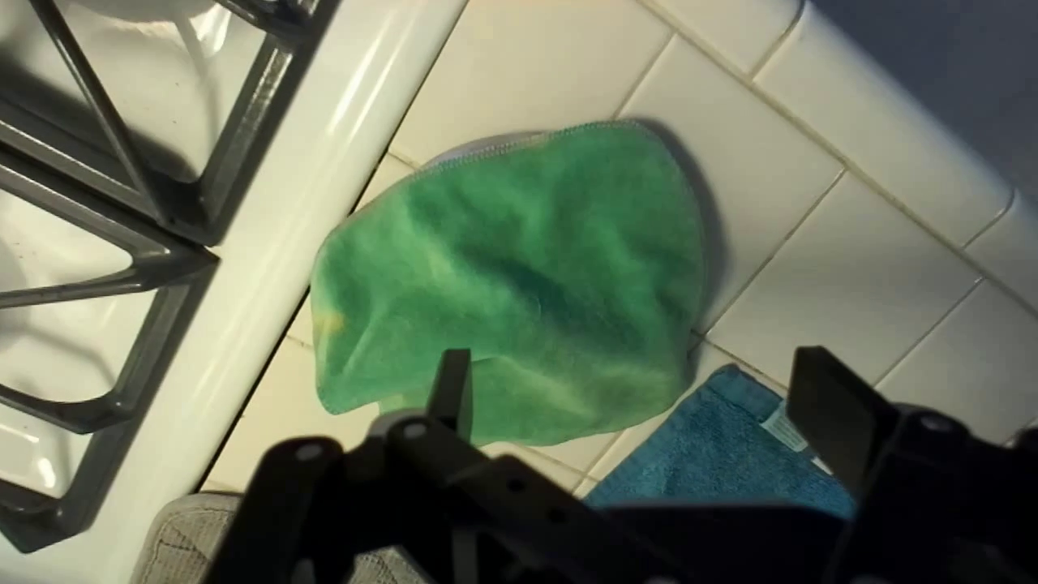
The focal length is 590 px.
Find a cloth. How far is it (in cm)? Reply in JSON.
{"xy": [519, 276], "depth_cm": 25.4}
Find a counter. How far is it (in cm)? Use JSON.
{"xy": [844, 276], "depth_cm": 31.5}
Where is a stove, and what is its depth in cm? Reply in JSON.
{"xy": [340, 129], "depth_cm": 27.5}
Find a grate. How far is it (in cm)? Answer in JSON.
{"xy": [258, 113], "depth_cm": 26.8}
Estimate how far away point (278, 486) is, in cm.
9.8
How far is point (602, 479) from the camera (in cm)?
36.7
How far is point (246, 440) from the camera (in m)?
0.345
